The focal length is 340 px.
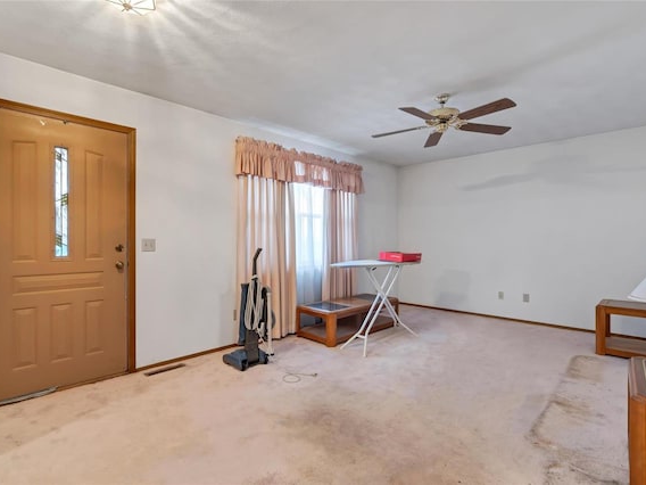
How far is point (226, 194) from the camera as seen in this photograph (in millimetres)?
3519

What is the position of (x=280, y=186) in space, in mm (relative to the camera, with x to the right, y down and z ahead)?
(-504, -658, 3959)

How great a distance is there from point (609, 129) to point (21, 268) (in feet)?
19.3

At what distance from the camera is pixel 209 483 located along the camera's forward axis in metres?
1.59

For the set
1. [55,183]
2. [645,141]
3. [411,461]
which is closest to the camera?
[411,461]

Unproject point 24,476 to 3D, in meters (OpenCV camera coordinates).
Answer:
(-1.45, 1.13, 1.60)

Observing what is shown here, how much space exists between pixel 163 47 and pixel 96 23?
0.37 metres

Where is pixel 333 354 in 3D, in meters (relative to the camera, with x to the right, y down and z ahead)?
(0.10, 1.12, 3.41)

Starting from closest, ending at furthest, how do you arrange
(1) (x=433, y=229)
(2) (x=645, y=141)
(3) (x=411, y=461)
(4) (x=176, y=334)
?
(3) (x=411, y=461), (4) (x=176, y=334), (2) (x=645, y=141), (1) (x=433, y=229)

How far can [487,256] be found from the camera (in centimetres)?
512

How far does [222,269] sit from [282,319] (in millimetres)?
977

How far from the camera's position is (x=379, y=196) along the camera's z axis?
18.6 feet

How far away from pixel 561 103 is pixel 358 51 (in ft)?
7.11

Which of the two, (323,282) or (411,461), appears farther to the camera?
(323,282)

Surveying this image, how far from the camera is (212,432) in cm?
200

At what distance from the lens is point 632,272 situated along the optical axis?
4.04 metres

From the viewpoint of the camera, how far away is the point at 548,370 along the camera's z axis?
3043 millimetres

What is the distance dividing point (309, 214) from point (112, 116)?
2.38 m

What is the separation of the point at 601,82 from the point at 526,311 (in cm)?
302

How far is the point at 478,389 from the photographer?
265 centimetres

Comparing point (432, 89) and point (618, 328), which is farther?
point (618, 328)

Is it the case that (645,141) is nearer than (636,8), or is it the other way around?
(636,8)

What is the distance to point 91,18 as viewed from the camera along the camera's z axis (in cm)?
191
